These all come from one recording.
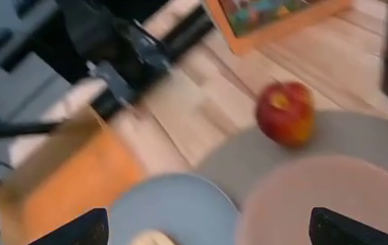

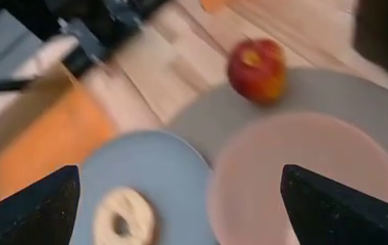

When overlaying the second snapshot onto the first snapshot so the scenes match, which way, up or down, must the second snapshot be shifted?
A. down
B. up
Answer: A. down
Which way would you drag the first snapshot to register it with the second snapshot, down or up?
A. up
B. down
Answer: A. up
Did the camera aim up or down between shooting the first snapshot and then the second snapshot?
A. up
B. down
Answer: B. down
